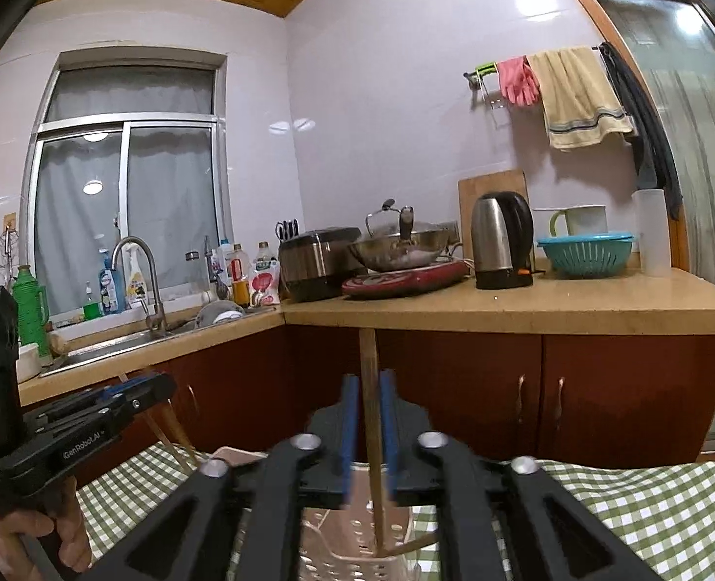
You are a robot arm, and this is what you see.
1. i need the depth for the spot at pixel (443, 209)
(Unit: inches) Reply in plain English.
I'd say 42.8 inches.
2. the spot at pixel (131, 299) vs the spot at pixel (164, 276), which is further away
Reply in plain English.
The spot at pixel (164, 276) sits farther back.
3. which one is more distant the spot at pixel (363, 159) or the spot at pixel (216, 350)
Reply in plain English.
the spot at pixel (363, 159)
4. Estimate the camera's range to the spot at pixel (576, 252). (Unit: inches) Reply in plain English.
22.3 inches from the camera.
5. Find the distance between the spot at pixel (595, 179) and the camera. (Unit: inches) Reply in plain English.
26.6 inches, roughly.
